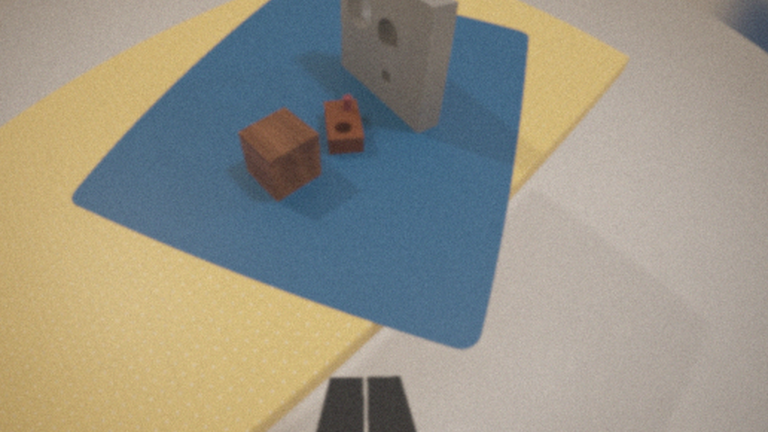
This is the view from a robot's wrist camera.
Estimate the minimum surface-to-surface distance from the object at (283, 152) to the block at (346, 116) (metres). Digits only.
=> 0.022
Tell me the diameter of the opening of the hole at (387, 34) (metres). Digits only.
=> 0.035
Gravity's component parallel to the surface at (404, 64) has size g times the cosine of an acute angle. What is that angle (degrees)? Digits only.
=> 0
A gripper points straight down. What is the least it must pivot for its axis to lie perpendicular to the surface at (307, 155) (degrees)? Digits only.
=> 90
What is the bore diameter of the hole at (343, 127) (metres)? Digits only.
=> 0.017
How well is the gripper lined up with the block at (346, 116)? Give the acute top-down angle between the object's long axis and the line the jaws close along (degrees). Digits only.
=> 83
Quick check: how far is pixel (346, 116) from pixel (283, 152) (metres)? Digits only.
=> 0.104
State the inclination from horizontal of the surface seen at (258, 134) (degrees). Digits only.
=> 0
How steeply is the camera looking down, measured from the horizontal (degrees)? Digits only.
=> 52
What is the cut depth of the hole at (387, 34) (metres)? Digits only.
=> 0.013
